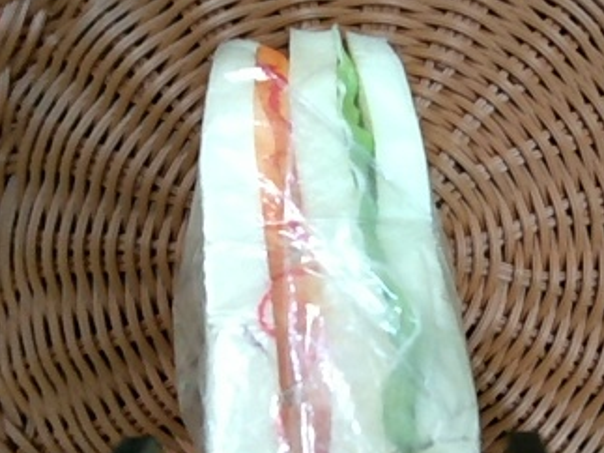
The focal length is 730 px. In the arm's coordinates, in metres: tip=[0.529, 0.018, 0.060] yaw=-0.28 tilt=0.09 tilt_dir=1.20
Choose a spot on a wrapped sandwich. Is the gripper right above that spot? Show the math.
Wrapped sandwich: at (322, 349)
Spot straight below the gripper: (325, 423)
Gap right in the image ≈ 0.002 m
Gap up in the image ≈ 0.027 m
Image right, in the arm's axes = (cos(yaw), sin(yaw)) = (cos(-0.28), sin(-0.28)) = (0.961, -0.276)
Image up, in the arm's axes = (-sin(yaw), cos(yaw)) = (0.276, 0.961)
Move = gap right * image right + gap up * image up = 0.002 * (0.961, -0.276) + 0.027 * (0.276, 0.961) = (0.009, 0.025) m
Target = tip + move = (0.529, 0.018) + (0.009, 0.025) = (0.538, 0.043) m
Distance to move = sqrt(0.009^2 + 0.025^2) = 0.027 m
Lined up (within 0.02 m)? 0.027 >= 0.02, so no
